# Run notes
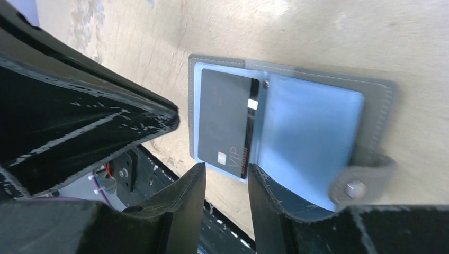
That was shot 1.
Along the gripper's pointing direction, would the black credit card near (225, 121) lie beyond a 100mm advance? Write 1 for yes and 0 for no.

0

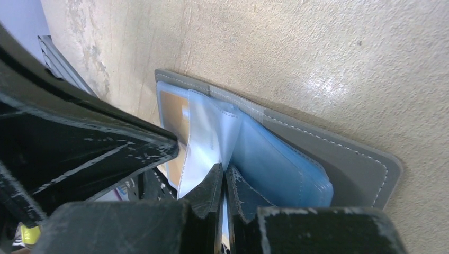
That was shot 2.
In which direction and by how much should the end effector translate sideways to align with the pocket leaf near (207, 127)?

Left 11mm

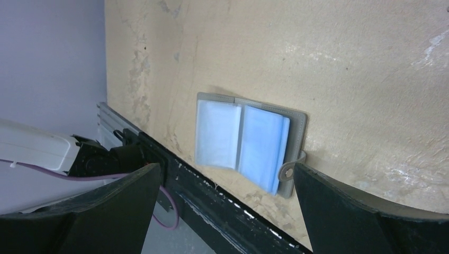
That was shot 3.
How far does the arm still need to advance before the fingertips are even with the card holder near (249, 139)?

111mm

